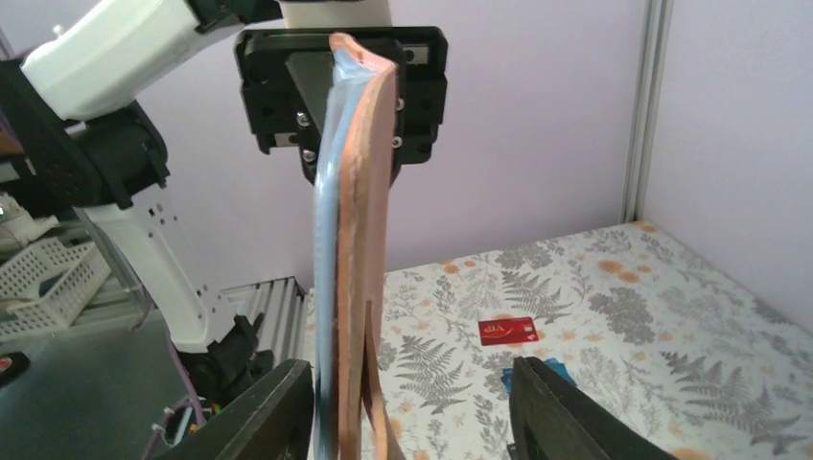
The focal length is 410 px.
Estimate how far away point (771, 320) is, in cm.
58.0
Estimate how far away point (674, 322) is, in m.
0.604
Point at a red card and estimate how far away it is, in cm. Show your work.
Position in the image: (500, 331)
Edge pixels: (480, 333), (534, 329)
Span in the image = sqrt((534 - 480)**2 + (333 - 329)**2) = 54 px
Physical span ~ 8.2 cm
Depth = focal length * physical span / span in the image = 410 * 8.2 / 54 = 62.3 cm
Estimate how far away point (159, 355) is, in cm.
70.3
